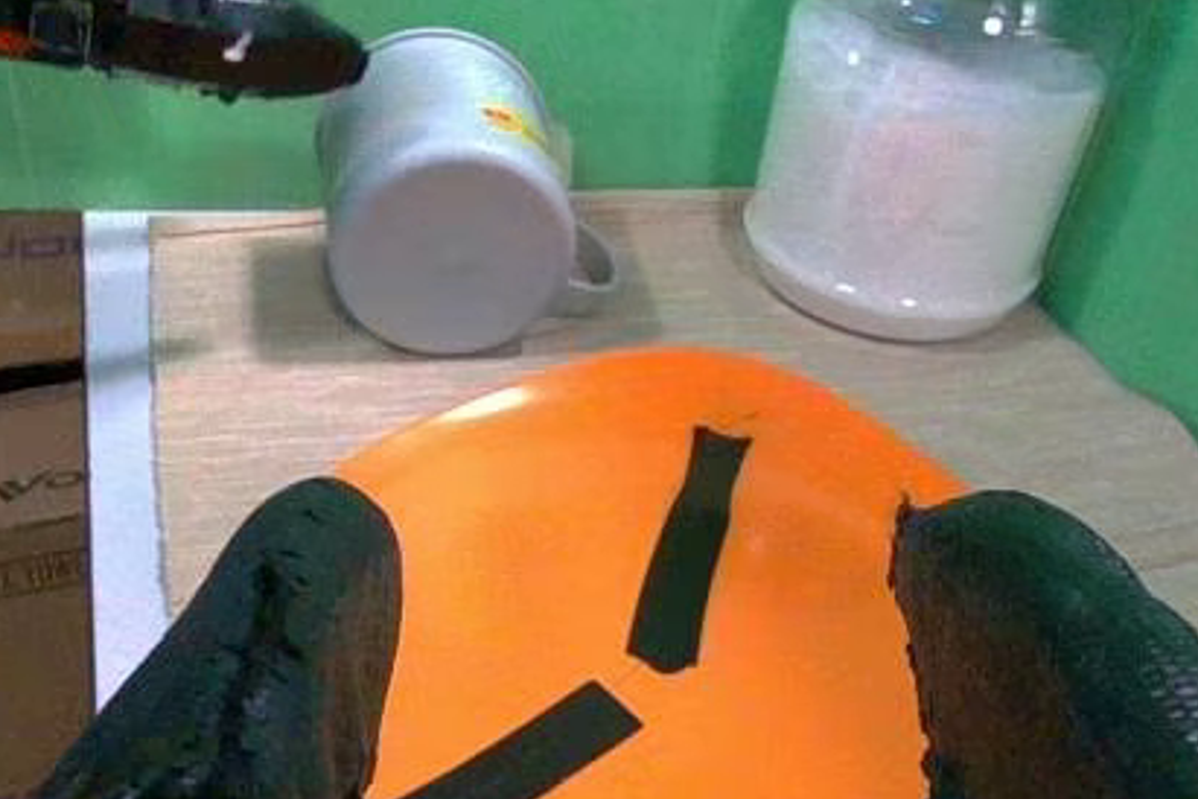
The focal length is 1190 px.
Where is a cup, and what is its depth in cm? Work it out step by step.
Position in the image: (462, 246)
Endpoints: (373, 44), (504, 343)
Size in the image = sqrt((504 - 373)^2 + (343 - 44)^2) = 326 px
True size: about 11.0 cm
Distance from the camera = focal length * true size / size in the image = 1190 * 11.0 / 326 = 40.2 cm
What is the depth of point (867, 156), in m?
0.398
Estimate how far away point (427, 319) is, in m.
0.388
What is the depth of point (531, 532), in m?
0.329
